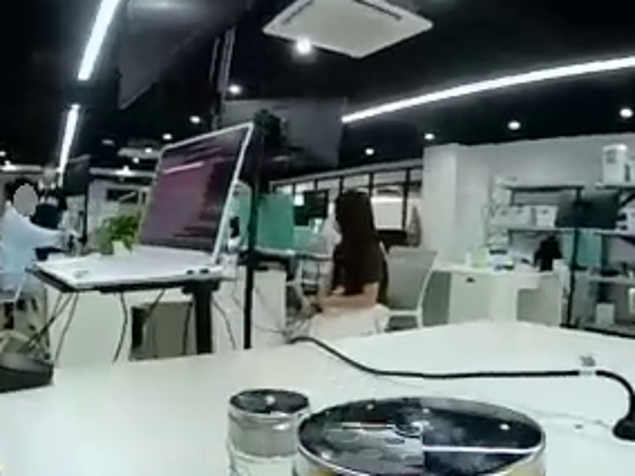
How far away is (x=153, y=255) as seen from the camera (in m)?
0.837

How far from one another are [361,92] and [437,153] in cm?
132.7

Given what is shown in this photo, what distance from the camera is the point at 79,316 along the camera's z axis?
1849 millimetres

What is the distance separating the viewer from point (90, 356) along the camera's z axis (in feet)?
6.047

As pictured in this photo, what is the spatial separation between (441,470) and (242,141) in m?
0.727

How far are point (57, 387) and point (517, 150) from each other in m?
5.830

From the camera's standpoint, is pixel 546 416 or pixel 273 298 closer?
pixel 546 416

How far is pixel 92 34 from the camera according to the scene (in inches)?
131.53

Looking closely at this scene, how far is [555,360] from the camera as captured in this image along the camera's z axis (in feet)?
2.177

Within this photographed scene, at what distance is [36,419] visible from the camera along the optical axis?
14.63 inches

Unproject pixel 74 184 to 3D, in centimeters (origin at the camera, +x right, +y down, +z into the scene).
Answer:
(-229.3, -54.1, 399.7)

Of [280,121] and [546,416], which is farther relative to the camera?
[280,121]

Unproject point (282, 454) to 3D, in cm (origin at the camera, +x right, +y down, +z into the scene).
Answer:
(-2.0, 10.2, 20.8)

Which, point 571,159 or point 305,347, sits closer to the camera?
point 305,347

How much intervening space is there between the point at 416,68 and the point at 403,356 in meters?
4.408

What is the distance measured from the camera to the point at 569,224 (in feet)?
11.347

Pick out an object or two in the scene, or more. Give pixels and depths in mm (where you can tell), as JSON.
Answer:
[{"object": "black cable", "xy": [490, 376]}, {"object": "short shaker jar", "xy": [260, 436], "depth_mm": 209}]

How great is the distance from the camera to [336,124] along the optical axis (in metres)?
2.093
